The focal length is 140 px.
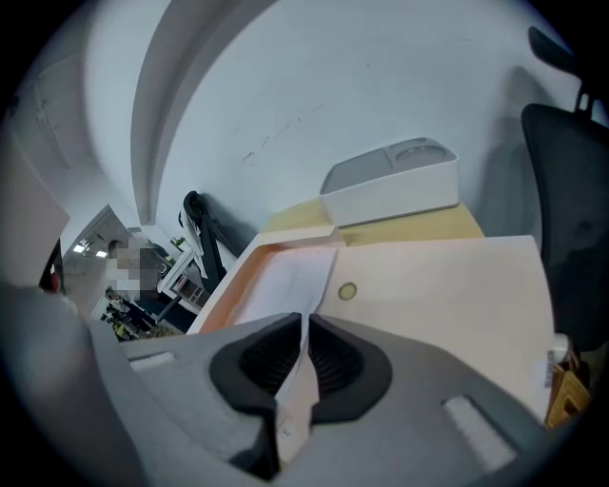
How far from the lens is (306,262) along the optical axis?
0.299m

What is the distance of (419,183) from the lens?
193 mm

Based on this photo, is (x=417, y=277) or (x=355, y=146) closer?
(x=417, y=277)

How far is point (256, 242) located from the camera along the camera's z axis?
364 millimetres

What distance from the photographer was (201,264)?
791 millimetres

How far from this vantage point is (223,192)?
67.1cm

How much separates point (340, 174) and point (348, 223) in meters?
0.126

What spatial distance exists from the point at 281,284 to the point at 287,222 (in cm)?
28.3

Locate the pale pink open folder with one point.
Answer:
(447,284)

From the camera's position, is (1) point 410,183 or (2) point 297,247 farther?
(2) point 297,247

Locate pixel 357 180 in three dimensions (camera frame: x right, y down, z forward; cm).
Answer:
(10.2, -12.0, 25.5)

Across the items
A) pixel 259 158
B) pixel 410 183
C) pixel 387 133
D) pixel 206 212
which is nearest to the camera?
pixel 410 183

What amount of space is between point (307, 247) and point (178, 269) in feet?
5.152

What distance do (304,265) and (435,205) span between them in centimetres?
28.3

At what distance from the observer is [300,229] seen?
0.301m

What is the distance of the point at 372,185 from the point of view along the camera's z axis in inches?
9.03

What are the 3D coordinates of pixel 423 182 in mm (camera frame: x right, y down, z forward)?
(200, -101, 189)

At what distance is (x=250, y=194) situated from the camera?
627 millimetres
